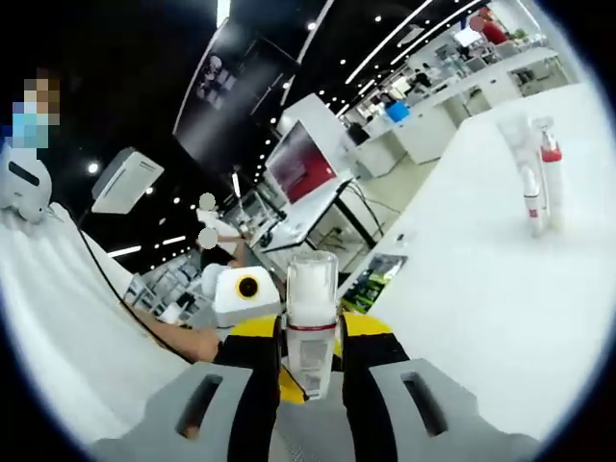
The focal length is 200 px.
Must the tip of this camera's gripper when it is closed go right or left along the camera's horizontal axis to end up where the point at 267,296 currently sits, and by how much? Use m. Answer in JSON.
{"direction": "left", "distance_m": 0.059}

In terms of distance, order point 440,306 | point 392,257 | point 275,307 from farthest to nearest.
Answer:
point 392,257 → point 440,306 → point 275,307

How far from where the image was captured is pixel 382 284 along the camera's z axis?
399mm

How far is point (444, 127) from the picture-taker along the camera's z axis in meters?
2.025

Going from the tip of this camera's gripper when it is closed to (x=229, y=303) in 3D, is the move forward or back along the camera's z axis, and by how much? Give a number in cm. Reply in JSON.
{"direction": "forward", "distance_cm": 6.5}

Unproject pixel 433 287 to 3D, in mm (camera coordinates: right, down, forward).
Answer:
(212, 102, 293)

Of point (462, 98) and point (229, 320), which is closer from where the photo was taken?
point (229, 320)

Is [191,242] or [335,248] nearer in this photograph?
[335,248]

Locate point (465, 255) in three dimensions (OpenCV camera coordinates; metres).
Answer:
(0.276, 0.049, 0.283)

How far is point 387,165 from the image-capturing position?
3.550 meters

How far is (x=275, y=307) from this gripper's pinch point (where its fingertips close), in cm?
10.8

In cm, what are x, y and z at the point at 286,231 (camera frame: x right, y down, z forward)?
(-7.5, 1.2, 65.0)

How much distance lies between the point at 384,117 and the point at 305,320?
3509 mm

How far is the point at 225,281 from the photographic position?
20.0cm

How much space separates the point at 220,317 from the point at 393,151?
13.104 ft

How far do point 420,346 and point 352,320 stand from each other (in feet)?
0.736

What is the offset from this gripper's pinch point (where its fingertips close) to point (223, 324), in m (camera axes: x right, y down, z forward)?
(-0.103, 0.049, 0.059)

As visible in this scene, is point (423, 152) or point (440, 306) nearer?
point (440, 306)

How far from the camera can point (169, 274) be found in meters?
4.700

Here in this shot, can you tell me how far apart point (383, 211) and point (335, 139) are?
2.565m

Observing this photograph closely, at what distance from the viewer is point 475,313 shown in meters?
0.192

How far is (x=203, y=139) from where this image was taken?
0.684 meters

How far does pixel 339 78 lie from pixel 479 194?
5.574 metres

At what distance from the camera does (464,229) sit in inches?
12.85

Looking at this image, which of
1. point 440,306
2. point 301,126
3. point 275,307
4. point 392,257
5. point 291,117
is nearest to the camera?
point 275,307

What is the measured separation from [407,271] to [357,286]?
12.9cm

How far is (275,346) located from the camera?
0.076 m
